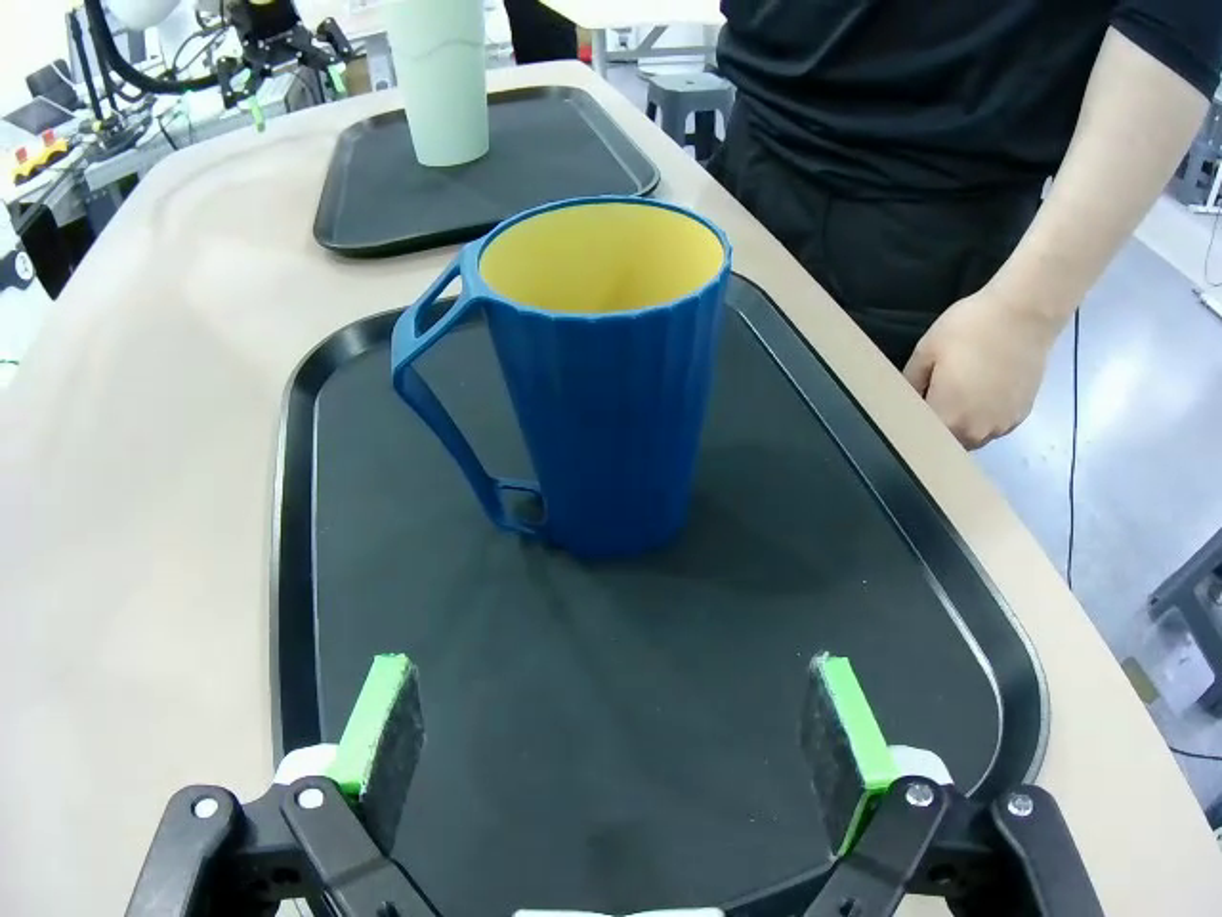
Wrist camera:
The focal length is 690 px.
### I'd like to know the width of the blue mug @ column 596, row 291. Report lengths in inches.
4.0 in

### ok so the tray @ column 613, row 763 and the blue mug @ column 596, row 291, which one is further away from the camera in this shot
the blue mug

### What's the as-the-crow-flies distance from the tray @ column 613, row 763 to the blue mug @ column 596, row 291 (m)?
0.166 m

